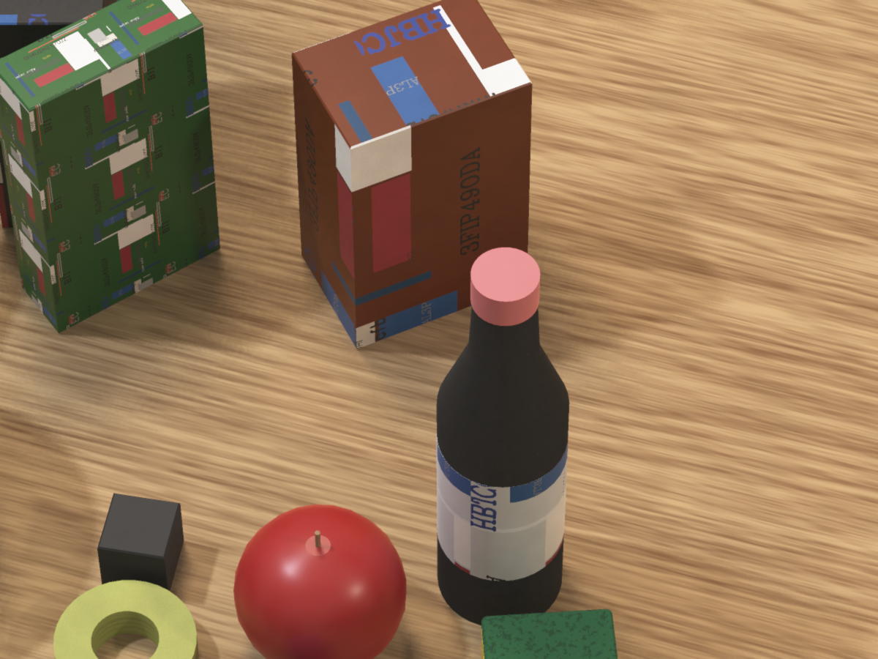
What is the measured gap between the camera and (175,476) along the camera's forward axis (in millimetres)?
1830

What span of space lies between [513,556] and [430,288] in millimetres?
191

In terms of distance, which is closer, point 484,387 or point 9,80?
point 484,387

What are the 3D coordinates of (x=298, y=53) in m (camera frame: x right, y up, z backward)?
(-0.067, 0.133, -1.792)

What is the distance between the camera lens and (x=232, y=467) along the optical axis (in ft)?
6.015

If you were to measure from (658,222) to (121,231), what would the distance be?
11.05 inches

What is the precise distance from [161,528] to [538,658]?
19.4cm

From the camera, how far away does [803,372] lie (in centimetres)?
186.8

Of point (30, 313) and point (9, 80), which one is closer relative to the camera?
point (9, 80)

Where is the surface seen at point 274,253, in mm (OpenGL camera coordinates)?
(-85, 39, -1916)

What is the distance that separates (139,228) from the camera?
1.864 metres

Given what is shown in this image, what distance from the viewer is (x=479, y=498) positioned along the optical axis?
1.694 metres

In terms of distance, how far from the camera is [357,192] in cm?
178.3

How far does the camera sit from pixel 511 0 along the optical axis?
202.4 cm

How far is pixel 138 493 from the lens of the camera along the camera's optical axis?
182.4 centimetres

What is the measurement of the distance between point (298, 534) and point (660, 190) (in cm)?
33.0

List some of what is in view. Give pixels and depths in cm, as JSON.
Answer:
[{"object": "bottle", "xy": [502, 452], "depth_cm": 166.5}]

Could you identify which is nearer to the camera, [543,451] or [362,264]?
[543,451]
